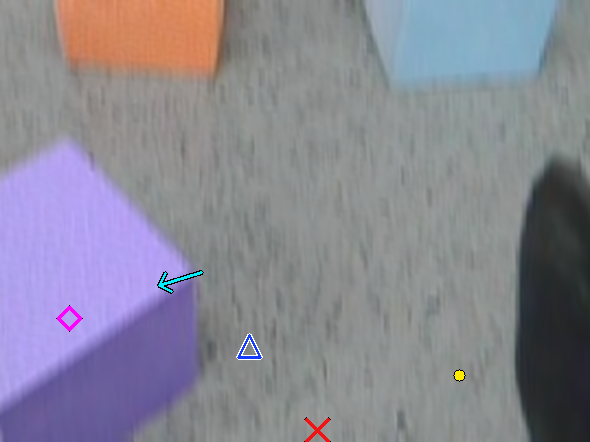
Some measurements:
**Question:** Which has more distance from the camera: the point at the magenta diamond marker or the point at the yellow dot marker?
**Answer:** point at the yellow dot marker

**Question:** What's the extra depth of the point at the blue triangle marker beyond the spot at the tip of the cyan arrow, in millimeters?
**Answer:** 58

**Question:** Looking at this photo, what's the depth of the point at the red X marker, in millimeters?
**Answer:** 326

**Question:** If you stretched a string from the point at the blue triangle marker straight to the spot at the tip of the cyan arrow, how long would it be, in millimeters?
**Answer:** 66

